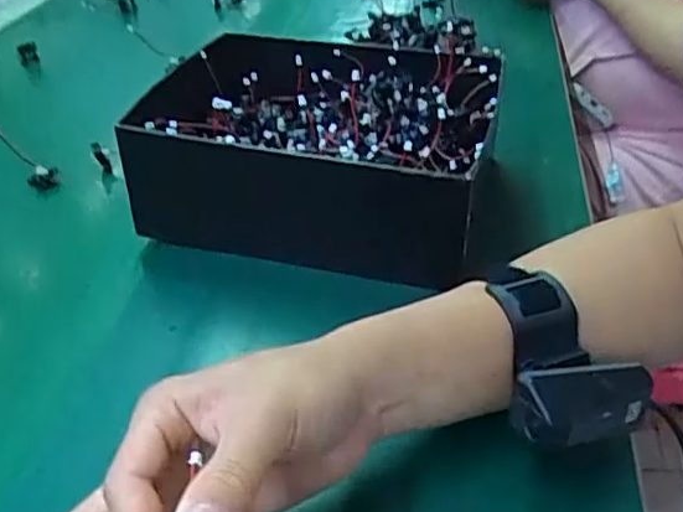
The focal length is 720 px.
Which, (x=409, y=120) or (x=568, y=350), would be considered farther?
(x=409, y=120)

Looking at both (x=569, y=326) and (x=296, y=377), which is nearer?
(x=296, y=377)

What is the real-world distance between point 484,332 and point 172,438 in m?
0.147

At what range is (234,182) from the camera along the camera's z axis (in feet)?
1.535

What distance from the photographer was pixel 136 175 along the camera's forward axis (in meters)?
0.480

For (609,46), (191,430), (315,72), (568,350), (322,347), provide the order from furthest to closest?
(609,46) → (315,72) → (568,350) → (322,347) → (191,430)

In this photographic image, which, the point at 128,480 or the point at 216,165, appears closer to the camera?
the point at 128,480

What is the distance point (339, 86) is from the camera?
1.749 feet

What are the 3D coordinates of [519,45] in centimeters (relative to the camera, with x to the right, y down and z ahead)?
(21.7, -25.6, 87.6)

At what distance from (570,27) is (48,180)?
61.0cm

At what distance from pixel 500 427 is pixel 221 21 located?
917 mm

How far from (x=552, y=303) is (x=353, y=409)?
116mm

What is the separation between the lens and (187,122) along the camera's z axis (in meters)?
0.521

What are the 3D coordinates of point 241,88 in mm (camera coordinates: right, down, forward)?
(-82, -136, 586)

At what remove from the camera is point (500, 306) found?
344 millimetres

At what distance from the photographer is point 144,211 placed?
0.498 meters

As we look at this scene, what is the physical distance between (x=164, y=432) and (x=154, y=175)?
0.796 feet

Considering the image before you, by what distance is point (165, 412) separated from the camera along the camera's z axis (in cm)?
27.8

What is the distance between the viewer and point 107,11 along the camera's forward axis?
1.196 m

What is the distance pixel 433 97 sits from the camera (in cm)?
54.3

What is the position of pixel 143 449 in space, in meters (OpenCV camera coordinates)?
(-0.073, 0.072, 0.267)

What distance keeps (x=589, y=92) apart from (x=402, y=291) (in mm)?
527

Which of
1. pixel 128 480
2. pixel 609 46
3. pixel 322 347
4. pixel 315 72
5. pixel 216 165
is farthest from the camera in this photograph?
pixel 609 46
